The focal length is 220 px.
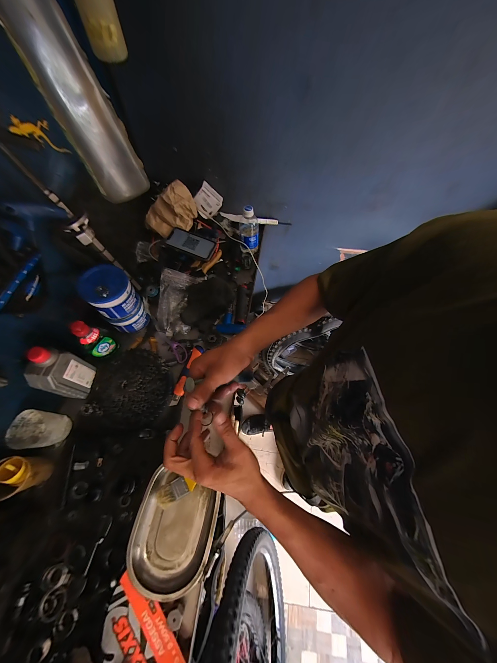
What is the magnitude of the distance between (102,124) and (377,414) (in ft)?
1.337

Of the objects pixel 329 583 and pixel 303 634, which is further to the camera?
pixel 303 634

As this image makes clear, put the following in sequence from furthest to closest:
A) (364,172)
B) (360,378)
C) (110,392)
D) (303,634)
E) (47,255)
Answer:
(303,634), (364,172), (110,392), (47,255), (360,378)

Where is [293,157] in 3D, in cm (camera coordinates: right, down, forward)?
(13.0, -50.1, 63.4)

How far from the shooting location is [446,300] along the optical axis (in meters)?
0.187

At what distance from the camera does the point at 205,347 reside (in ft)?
2.036

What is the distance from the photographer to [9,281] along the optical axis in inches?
13.98

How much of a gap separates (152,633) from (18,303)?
2.047ft

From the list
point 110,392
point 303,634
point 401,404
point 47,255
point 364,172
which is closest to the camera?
point 401,404

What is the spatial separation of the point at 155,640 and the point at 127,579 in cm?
10.1

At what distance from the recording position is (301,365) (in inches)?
55.66

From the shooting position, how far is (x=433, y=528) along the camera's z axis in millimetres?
172

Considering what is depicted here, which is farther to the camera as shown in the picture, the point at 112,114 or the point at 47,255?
the point at 47,255

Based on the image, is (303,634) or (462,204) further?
(303,634)

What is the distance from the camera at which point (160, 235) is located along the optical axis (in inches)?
28.63

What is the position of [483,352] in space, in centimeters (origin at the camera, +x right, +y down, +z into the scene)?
(17.2, 1.5, 16.1)

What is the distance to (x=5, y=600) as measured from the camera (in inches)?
15.40

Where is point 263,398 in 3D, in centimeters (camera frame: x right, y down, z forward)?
(9.6, 41.8, 137.0)

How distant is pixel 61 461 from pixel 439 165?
4.059ft

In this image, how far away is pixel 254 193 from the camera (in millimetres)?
780

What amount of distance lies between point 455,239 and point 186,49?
83.3 centimetres

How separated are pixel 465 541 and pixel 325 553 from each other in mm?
200

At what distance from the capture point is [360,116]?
47.7 centimetres
